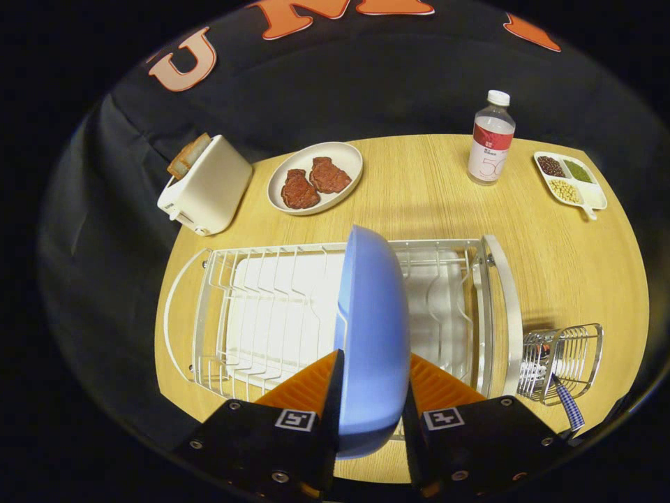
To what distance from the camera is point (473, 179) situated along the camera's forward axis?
30.9 cm

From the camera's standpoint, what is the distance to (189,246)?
493 millimetres

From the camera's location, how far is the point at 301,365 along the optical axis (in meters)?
0.27

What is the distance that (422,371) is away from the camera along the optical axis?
0.10m

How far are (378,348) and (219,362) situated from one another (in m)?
0.37

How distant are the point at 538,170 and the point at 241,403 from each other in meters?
0.52

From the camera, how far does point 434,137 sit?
38.7 centimetres

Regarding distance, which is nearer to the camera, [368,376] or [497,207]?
[368,376]

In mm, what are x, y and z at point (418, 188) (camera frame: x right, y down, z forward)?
(136, -123, 351)

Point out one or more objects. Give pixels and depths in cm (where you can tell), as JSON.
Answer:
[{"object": "blue plate", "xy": [371, 329], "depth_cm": 8.9}, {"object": "split tray", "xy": [569, 179]}, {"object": "dish", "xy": [315, 179], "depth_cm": 41.2}, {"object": "checked handle", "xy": [569, 404]}, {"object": "rack", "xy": [264, 307], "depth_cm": 33.2}, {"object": "toaster", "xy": [207, 185], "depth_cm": 37.4}]

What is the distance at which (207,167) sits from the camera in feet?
1.20

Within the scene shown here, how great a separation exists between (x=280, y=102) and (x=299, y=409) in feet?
2.06

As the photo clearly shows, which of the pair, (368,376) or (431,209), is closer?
(368,376)

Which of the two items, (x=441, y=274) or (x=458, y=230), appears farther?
(x=458, y=230)

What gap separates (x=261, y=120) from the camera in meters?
0.51

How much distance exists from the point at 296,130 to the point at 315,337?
566mm

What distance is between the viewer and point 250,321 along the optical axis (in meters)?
0.33

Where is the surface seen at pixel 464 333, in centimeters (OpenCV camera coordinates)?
(15.2, 11.3, 22.5)
